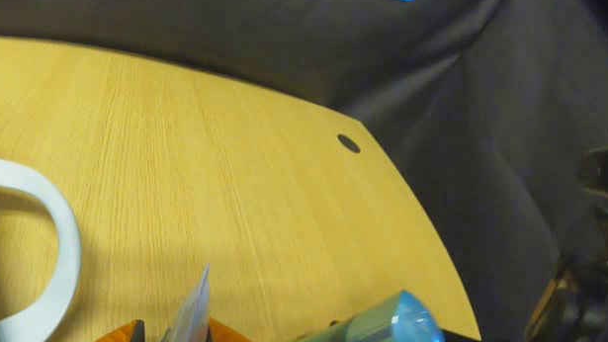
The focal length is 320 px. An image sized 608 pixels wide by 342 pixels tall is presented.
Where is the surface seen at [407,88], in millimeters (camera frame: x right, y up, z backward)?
(238, 196, -644)

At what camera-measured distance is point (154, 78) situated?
1.379 feet

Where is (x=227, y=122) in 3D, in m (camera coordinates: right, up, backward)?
(-0.103, 0.078, -0.429)

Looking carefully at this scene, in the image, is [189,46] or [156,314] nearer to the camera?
[156,314]

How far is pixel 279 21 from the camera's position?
495 mm

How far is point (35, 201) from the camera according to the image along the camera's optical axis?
173 mm

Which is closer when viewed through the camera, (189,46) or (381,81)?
(189,46)

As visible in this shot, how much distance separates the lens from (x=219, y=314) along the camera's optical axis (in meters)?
0.21

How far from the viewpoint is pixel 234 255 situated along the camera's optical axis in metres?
0.26

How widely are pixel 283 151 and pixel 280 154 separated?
14 millimetres

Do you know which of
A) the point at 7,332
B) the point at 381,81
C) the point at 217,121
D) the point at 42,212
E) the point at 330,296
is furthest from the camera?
the point at 381,81

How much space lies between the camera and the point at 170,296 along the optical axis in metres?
0.19

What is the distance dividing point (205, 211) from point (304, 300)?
13.2 centimetres

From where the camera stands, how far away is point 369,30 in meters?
0.57

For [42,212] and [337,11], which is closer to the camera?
[42,212]

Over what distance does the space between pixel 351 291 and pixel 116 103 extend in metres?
0.36

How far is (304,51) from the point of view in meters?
0.56

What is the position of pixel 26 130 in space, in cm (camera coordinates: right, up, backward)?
(-25.7, 5.3, -21.4)

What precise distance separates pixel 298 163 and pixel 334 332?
0.32 m

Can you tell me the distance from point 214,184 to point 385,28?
0.52 meters

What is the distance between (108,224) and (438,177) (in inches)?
27.02

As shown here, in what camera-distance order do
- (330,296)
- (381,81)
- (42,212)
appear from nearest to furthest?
(42,212) → (330,296) → (381,81)

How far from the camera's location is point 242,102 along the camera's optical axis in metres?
0.51
